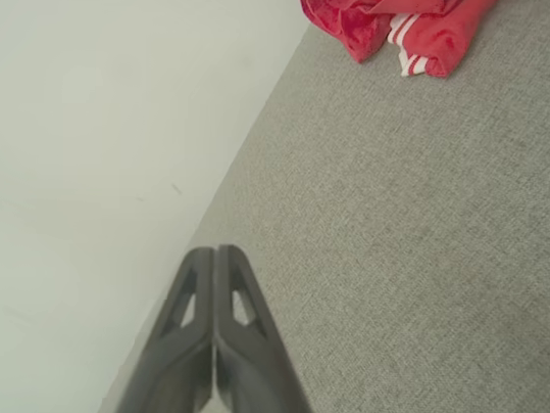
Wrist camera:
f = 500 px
**Would the point at <531, 346> be farther from the viewpoint than the point at <546, 167>? (Y/N)**
N

**Would the point at <297, 259> be farther from the viewpoint than the point at <84, 203>? (Y/N)**
N

**Would the point at <370, 391> be farther from the viewpoint than the point at <462, 98>? (Y/N)**
N

**is the point at <523, 33> closer than 35 cm to the camera
(Y/N)**
Y

**Straight-line distance, the point at <297, 259> to the point at <523, 33> (centimetres)? Round it.**
17 cm

**Estimate the true distance between the point at <462, 98> and the point at <370, 391>. I need it in centimetres. Round it.**
15 cm

